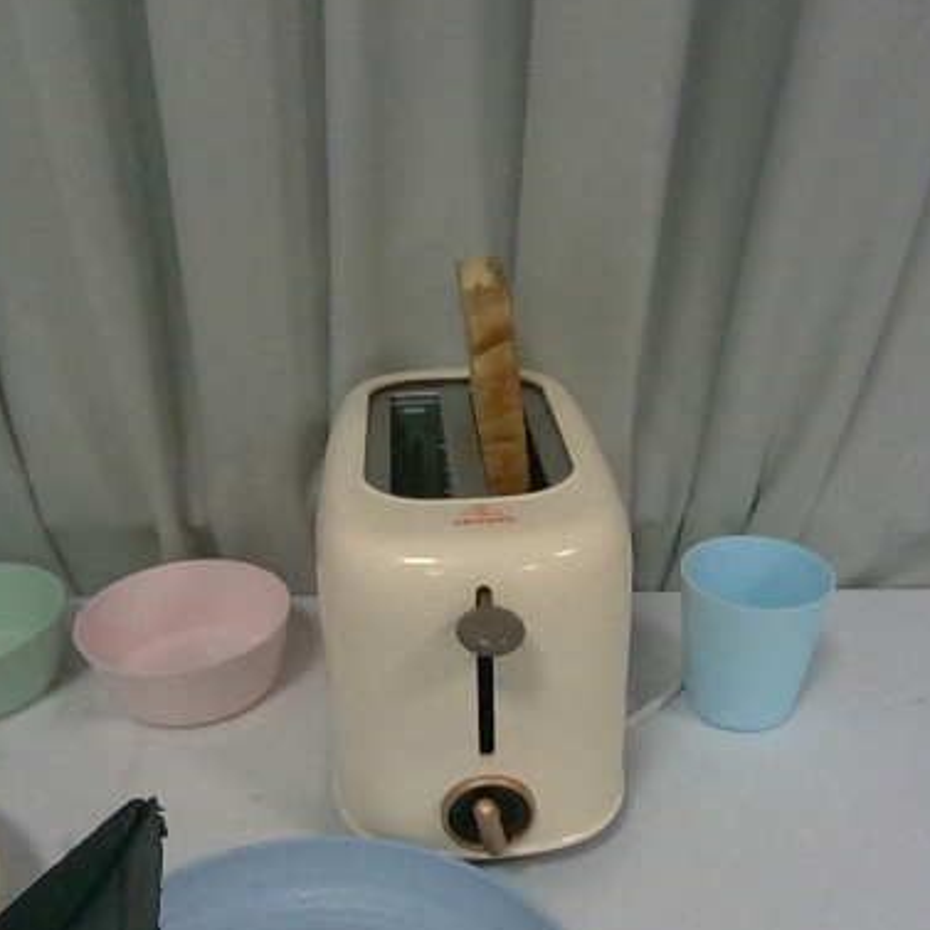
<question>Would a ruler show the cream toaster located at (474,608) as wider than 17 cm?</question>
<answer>no</answer>
